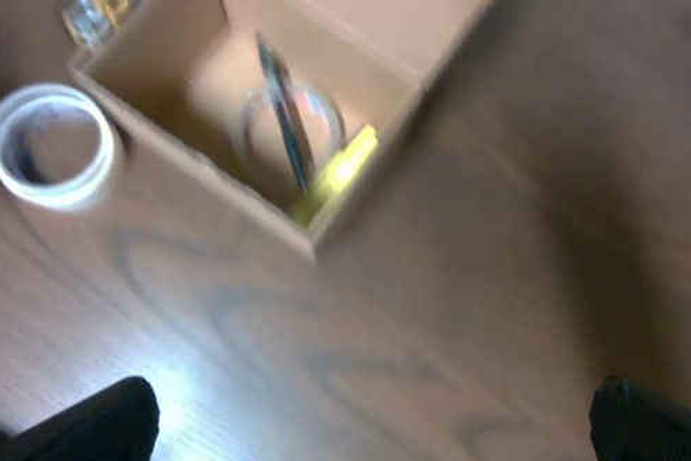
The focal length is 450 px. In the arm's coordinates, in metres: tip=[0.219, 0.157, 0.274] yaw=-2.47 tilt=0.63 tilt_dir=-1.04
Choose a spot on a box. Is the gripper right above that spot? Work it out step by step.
Box: pixel (174, 74)
Where the gripper would land: (334, 355)
Error right in the image: about -0.139 m
Error up in the image: about 0.228 m
Image right, in the arm's axes = (cos(yaw), sin(yaw)) = (cos(-2.47), sin(-2.47)) = (-0.783, -0.622)
Image up, in the arm's axes = (-sin(yaw), cos(yaw)) = (0.622, -0.783)
Move = error right * image right + error up * image up = -0.139 * (-0.783, -0.622) + 0.228 * (0.622, -0.783) = (0.251, -0.092) m
Goal = tip + move = (0.219, 0.157) + (0.251, -0.092) = (0.470, 0.065) m
Length of the move = sqrt(0.251^2 + (-0.092)^2) = 0.267 m
Lined up (within 0.02 m)? 0.267 >= 0.02, so no
